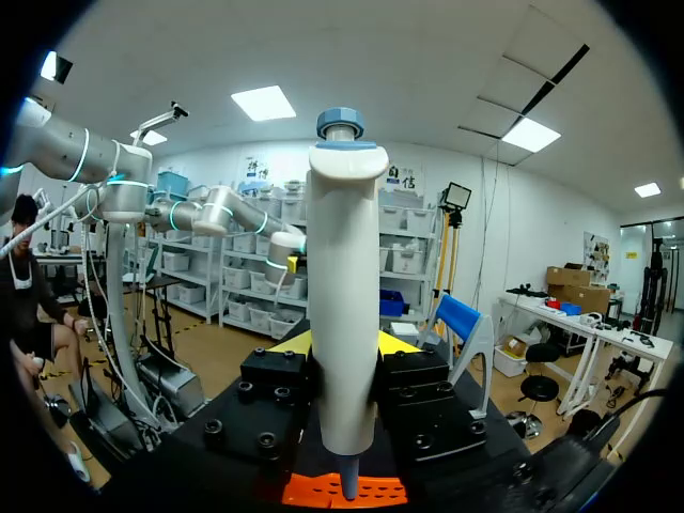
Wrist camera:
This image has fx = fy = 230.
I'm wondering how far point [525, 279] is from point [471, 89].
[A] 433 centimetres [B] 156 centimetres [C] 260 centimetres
C
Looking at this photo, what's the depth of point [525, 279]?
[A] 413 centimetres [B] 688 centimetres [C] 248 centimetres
C
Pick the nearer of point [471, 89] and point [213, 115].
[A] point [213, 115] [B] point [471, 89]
B
